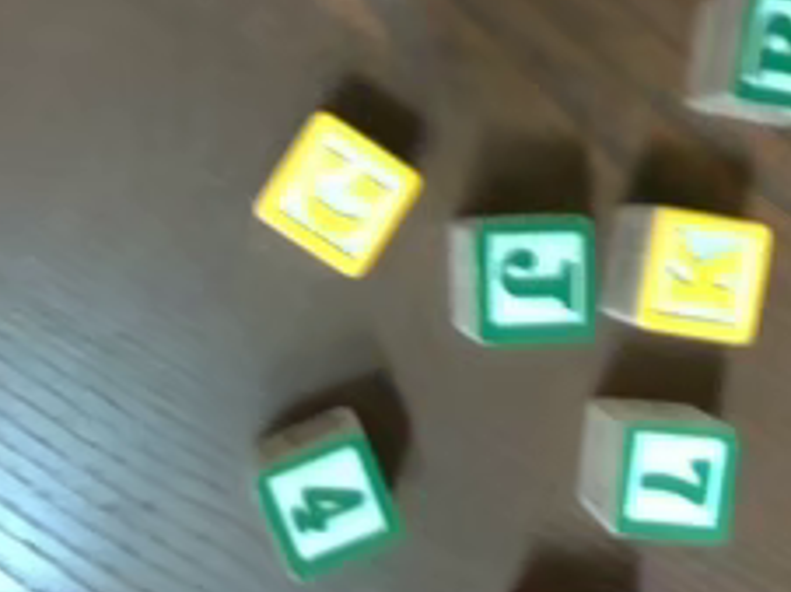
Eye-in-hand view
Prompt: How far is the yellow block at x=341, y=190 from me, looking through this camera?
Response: Seen from the camera, the yellow block at x=341, y=190 lies at a depth of 0.27 metres.

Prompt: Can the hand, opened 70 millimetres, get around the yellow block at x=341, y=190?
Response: Yep.

